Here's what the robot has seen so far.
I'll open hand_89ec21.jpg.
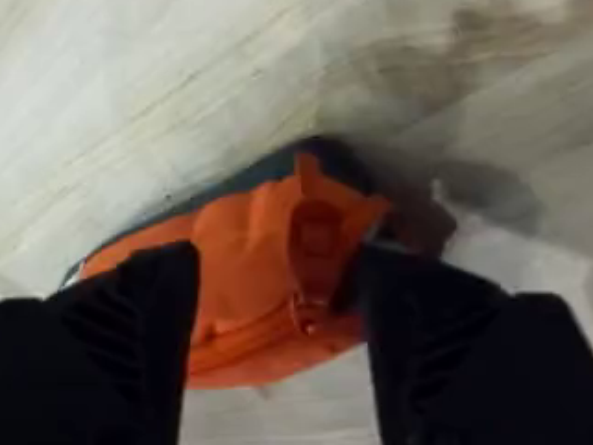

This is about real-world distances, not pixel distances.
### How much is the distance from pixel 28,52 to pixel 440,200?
Around 216 mm.

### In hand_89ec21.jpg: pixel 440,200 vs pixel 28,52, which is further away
Pixel 28,52, it's more distant.

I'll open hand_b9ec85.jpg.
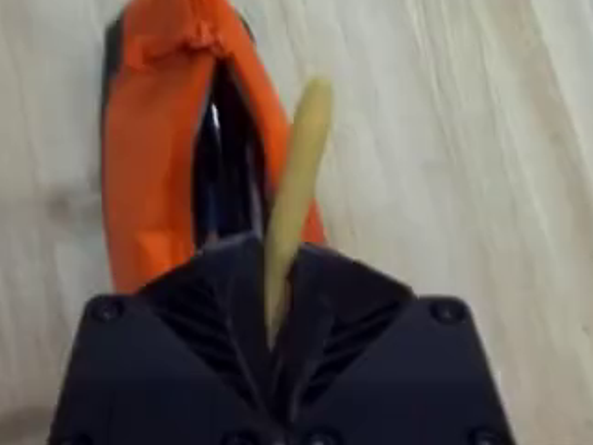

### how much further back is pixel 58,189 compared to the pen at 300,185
142 mm more distance.

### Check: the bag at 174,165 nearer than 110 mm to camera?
no

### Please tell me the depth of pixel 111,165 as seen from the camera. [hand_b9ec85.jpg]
Approximately 291 mm.

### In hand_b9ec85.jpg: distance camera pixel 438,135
403 mm from the camera.

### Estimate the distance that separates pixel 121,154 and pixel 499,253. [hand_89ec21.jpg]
They're about 184 mm apart.

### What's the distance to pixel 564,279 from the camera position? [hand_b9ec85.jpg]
411 mm.

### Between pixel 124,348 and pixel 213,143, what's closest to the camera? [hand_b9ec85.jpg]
It looks like pixel 124,348 is nearer.

